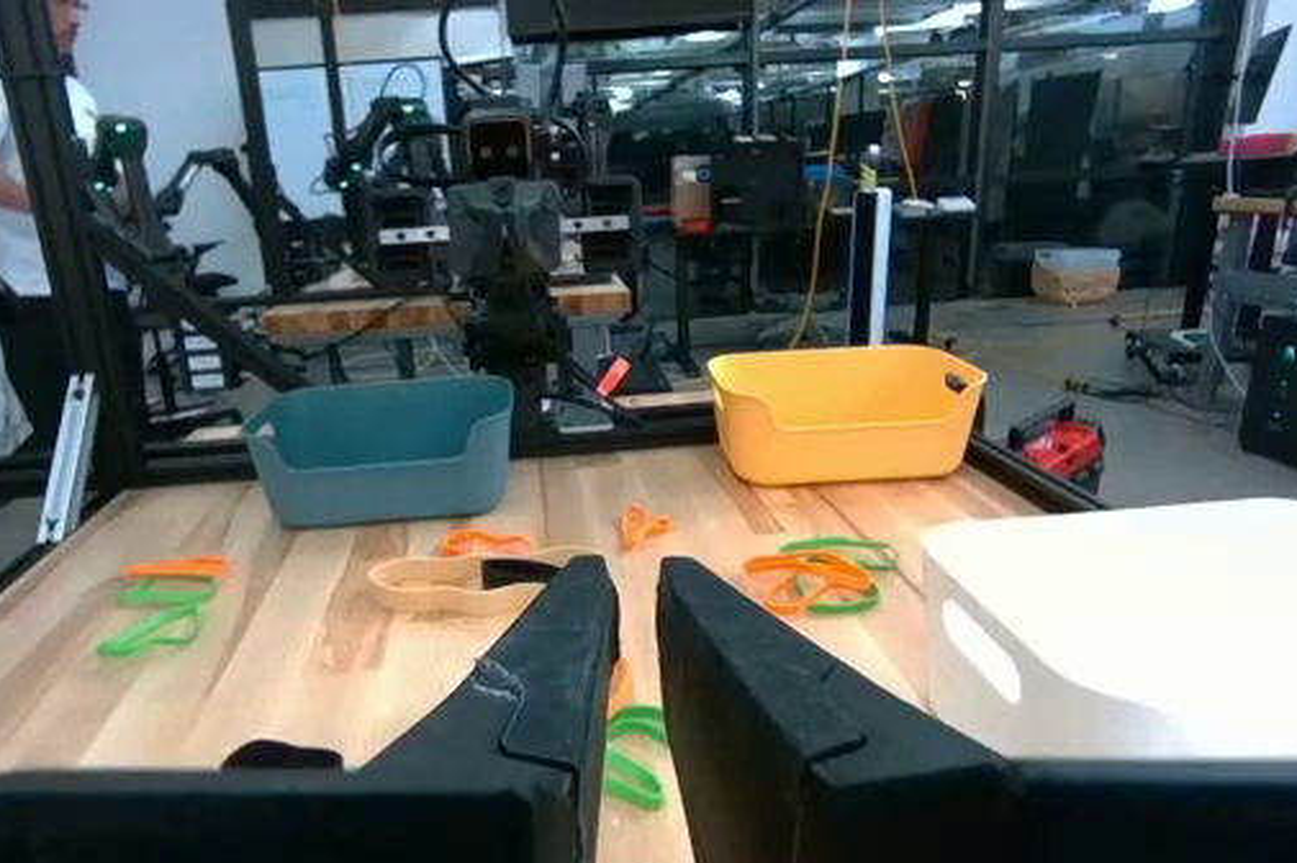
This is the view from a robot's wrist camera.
depth of the teal basket
Reply in plain English. That's 739 mm.
Across, is the teal basket bigger than 100 mm? yes
